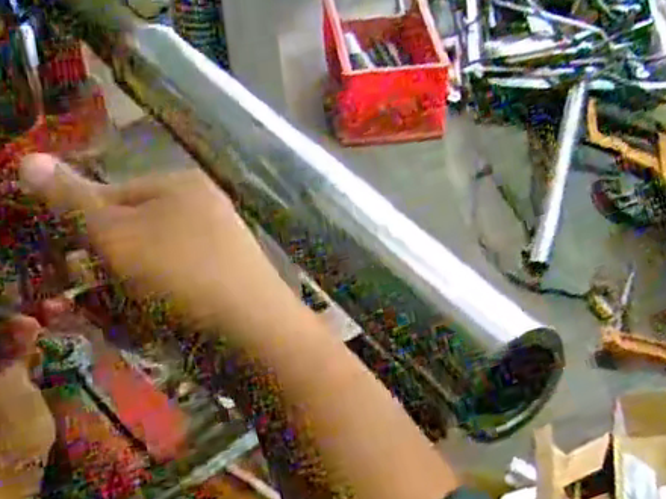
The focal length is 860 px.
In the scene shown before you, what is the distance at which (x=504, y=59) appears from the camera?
1189mm

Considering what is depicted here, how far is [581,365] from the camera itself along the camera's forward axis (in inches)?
35.65

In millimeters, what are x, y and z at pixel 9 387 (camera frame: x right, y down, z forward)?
(-261, 112, 735)

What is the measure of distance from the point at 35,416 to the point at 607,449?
0.48 m

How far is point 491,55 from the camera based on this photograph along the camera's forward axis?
1.20 m

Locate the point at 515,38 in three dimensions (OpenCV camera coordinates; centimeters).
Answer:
(26.3, -30.4, 120.0)

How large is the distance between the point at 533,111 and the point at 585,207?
0.574 feet

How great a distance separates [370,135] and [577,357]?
1.295ft

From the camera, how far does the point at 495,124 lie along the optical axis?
1.16 meters

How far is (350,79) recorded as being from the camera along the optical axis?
1093 millimetres

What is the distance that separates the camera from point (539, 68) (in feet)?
3.82

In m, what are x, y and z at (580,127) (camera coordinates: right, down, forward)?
(0.322, -0.159, 1.081)

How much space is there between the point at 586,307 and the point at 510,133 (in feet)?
0.96

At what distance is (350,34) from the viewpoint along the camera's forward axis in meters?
1.22

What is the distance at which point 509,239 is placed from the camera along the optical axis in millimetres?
1001

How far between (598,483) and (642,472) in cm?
4.1

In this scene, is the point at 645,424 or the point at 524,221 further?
the point at 524,221

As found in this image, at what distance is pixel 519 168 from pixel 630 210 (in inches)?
6.08

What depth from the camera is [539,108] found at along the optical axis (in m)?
1.14
